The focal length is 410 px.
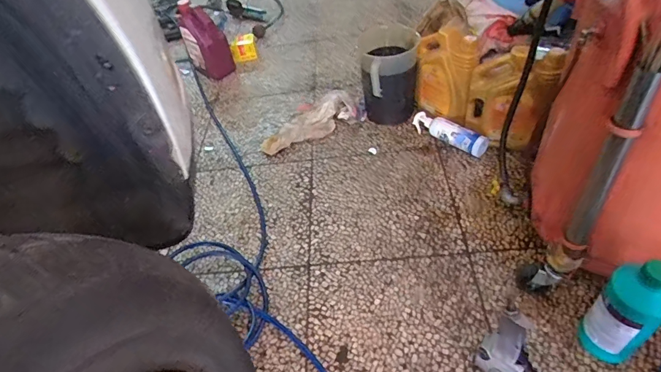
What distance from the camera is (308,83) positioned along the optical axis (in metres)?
1.558

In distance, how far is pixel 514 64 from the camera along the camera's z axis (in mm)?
1075

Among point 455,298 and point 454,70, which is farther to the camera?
point 454,70

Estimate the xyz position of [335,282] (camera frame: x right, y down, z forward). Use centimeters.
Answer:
(1.2, 22.8, 97.3)

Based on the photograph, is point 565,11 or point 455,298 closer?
point 455,298

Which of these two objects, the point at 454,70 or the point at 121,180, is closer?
the point at 121,180

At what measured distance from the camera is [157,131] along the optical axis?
37.4cm

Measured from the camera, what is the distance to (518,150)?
1.222m

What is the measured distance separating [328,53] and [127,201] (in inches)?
53.34

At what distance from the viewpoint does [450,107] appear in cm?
122.7

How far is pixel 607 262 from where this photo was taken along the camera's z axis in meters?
0.841

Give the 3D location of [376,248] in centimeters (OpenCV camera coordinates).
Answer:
(11.5, 15.5, 102.4)

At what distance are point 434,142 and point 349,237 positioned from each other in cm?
43.2

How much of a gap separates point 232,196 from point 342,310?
0.488 meters

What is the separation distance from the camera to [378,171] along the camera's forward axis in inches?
47.22

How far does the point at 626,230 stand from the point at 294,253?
2.332 feet

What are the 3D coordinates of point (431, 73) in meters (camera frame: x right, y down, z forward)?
(0.293, -0.327, 1.197)

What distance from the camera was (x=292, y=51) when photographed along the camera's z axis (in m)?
1.693

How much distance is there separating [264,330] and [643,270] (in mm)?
715

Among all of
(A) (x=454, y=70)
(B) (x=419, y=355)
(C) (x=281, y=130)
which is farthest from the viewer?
(C) (x=281, y=130)

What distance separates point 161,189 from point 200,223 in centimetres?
71.0

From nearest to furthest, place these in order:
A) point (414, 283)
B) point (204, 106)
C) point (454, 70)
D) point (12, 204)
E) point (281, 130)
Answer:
point (12, 204)
point (414, 283)
point (454, 70)
point (281, 130)
point (204, 106)

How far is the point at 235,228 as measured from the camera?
1126mm
